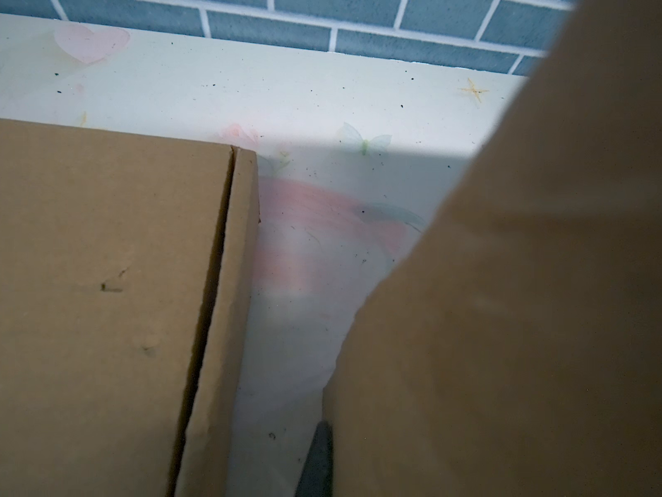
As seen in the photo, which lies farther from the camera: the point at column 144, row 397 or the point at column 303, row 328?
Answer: the point at column 303, row 328
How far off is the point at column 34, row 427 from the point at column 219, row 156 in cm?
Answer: 10.5 cm
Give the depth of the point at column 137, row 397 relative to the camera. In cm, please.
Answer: 8.1 cm
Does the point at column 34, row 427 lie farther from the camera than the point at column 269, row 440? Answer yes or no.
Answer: no
